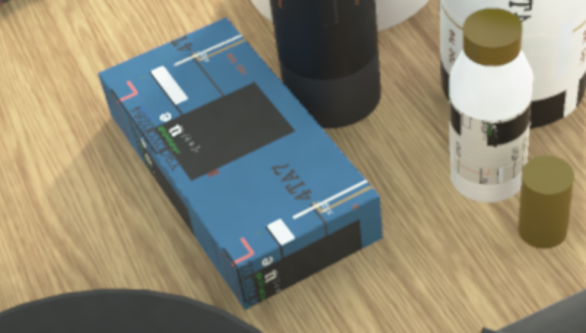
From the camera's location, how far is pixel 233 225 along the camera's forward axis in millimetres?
606

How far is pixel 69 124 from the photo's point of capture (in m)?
0.724

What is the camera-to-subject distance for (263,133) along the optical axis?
2.131 ft

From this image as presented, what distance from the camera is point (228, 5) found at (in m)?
0.787

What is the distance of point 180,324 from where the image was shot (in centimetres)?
57.1

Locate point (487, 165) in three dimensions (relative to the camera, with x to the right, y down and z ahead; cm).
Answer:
(10.5, 0.0, 62.5)

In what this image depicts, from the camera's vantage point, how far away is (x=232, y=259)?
591mm

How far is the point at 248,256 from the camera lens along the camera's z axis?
0.592 m

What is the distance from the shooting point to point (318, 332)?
600mm

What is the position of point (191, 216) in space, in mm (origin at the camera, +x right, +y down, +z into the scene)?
(-55, 27, 632)

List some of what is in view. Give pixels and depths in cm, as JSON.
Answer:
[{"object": "cylinder", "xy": [545, 200], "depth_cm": 59.2}]
